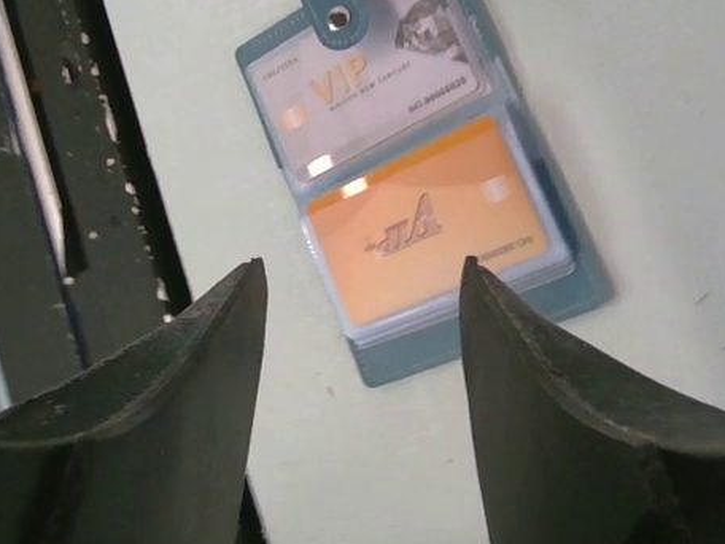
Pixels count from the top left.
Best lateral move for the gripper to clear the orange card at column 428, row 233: left.
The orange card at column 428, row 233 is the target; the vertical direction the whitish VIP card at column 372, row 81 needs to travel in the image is down.
